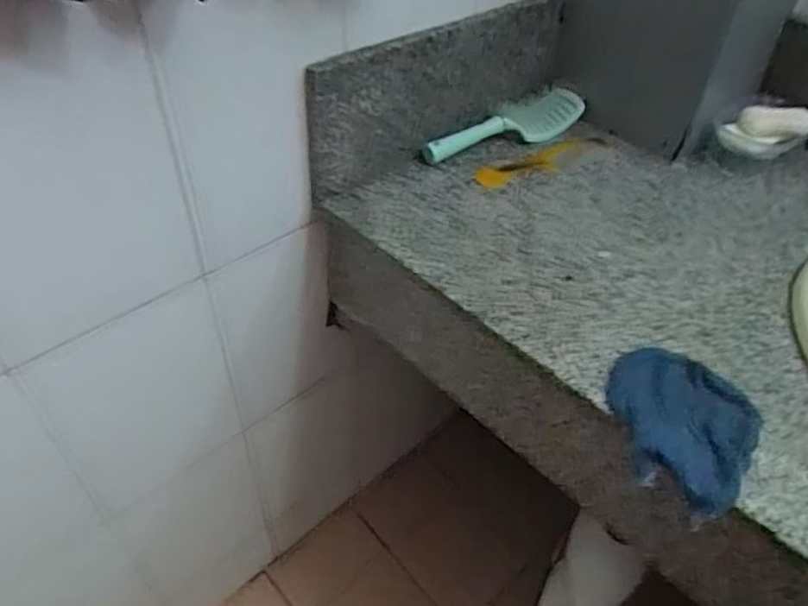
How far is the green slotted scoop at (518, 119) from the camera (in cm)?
78.3
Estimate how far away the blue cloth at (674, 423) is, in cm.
49.3
